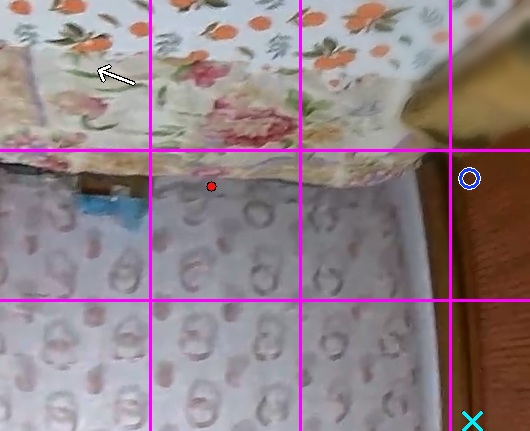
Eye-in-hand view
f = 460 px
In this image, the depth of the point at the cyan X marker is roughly 1.25 meters.
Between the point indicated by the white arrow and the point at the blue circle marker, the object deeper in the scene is the point at the blue circle marker.
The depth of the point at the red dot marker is 2.24 meters.
